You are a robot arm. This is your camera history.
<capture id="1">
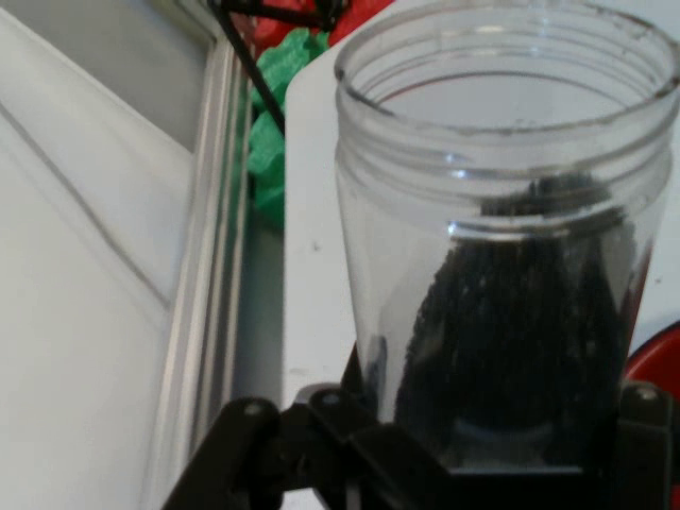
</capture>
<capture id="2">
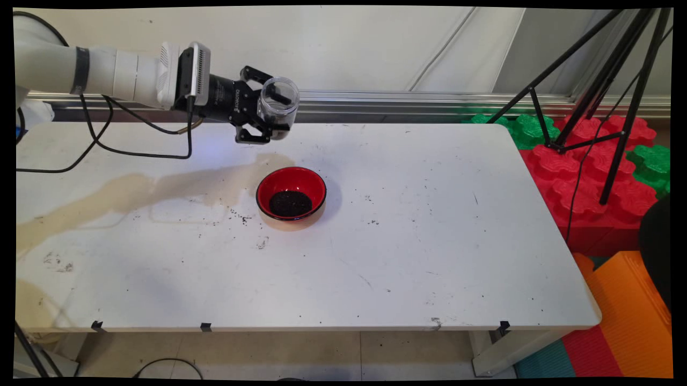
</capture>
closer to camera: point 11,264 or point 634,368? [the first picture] Point 634,368.
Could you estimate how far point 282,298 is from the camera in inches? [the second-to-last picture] 38.3 inches.
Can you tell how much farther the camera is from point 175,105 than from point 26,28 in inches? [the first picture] 7.1 inches.
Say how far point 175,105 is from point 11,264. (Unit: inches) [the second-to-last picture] 15.6 inches.
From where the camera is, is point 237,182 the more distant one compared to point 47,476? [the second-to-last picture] Yes.
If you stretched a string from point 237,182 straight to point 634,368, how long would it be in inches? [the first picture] 24.9 inches.
